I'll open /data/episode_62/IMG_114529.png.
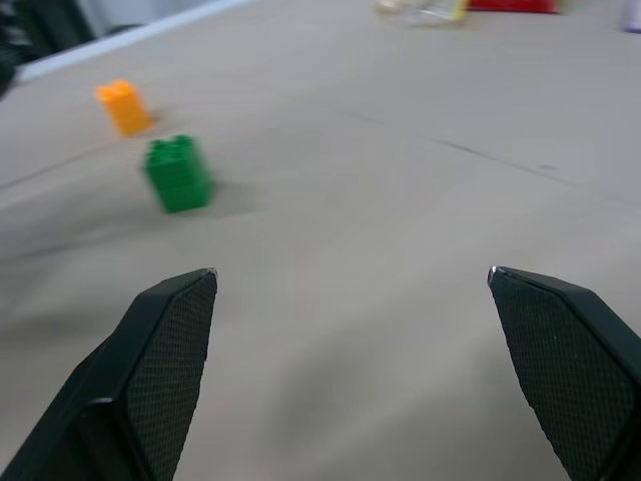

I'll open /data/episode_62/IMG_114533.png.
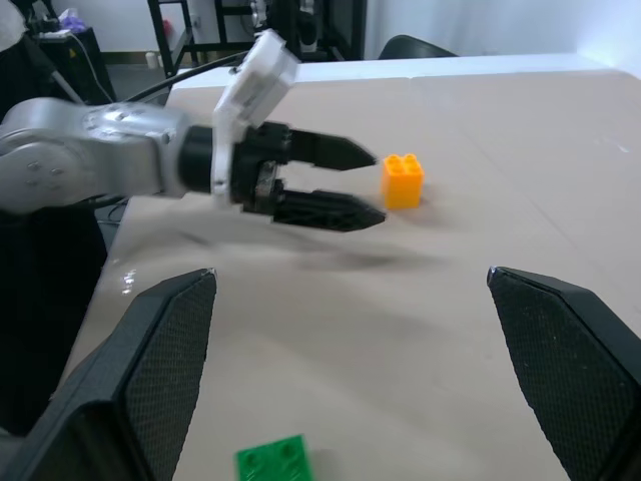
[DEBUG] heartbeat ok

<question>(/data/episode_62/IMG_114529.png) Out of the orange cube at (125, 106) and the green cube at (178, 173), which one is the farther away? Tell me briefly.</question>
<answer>My answer is the orange cube.</answer>
